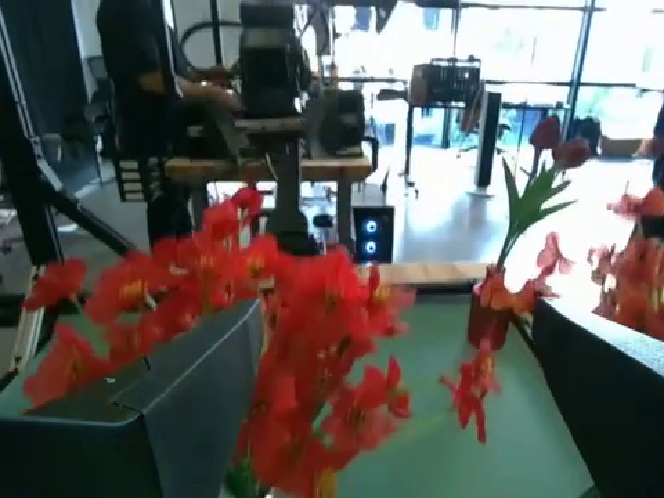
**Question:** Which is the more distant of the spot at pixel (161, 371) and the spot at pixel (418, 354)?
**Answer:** The spot at pixel (418, 354).

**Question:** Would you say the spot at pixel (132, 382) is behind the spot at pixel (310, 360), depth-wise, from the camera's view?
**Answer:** No.

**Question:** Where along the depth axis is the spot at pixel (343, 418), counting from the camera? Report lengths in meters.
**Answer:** About 0.190 m.

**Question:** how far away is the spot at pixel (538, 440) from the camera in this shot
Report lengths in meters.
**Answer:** About 0.502 m.

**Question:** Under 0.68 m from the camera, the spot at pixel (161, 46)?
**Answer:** No.

